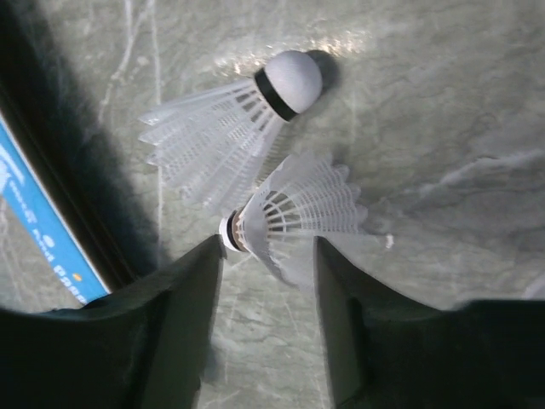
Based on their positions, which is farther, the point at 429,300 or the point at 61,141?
the point at 61,141

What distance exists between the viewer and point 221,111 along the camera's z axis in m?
0.150

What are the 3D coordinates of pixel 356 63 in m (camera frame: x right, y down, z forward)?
(0.033, -0.060, 0.143)

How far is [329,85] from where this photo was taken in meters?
0.153

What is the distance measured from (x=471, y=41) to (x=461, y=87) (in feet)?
0.053

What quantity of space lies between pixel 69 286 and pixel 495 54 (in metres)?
0.346

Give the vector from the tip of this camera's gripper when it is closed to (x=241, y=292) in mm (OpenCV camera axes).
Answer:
(-21, 46, 89)

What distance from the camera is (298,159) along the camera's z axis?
15.9cm

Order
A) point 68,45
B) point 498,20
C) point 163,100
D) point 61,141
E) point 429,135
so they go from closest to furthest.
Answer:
1. point 498,20
2. point 429,135
3. point 163,100
4. point 68,45
5. point 61,141

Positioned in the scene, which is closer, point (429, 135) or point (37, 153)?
point (429, 135)

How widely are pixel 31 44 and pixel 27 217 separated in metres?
0.146

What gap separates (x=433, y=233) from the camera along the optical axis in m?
0.156

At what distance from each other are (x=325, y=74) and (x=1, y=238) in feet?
1.570

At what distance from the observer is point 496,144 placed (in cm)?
13.0

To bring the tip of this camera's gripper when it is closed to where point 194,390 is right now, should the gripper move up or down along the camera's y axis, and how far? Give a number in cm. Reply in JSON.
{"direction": "down", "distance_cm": 4.1}

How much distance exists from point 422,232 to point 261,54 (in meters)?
0.115

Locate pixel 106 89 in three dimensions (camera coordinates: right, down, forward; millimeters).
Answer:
(-117, -76, 225)

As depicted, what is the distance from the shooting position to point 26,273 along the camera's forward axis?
1.415 ft

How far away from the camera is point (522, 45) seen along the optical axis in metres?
0.115

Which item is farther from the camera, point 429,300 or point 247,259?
point 247,259

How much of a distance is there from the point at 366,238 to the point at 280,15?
115 millimetres

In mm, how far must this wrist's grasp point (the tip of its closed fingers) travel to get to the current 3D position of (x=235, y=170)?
37

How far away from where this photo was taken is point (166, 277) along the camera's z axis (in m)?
0.095

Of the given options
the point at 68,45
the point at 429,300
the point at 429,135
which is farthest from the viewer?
the point at 68,45

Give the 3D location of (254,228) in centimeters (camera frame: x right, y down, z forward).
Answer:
(-1.0, 1.1, 14.0)

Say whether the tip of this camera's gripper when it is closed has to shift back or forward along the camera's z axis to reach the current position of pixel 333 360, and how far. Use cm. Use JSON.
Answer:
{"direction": "back", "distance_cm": 5.3}

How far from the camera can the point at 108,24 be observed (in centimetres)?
20.1
